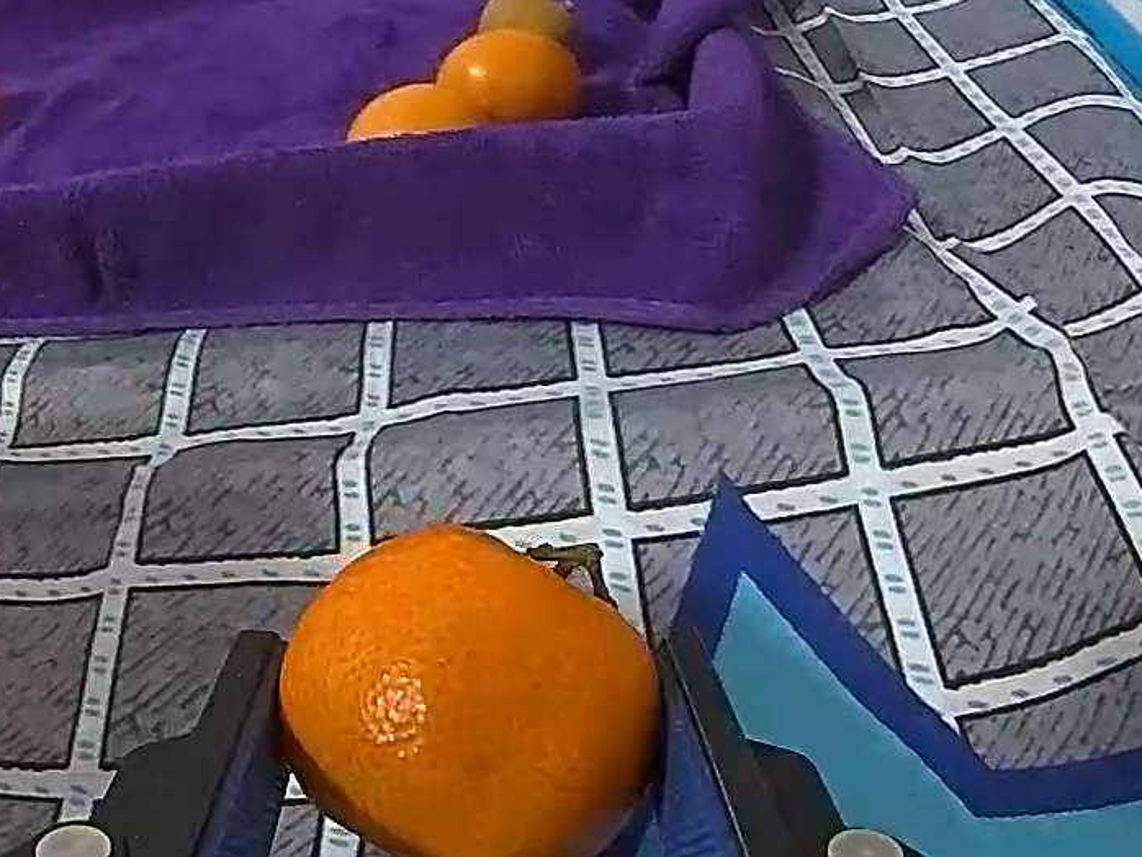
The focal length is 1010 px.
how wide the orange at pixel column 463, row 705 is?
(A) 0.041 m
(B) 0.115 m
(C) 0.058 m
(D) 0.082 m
A
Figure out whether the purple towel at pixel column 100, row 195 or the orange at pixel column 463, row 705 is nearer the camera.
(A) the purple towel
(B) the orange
B
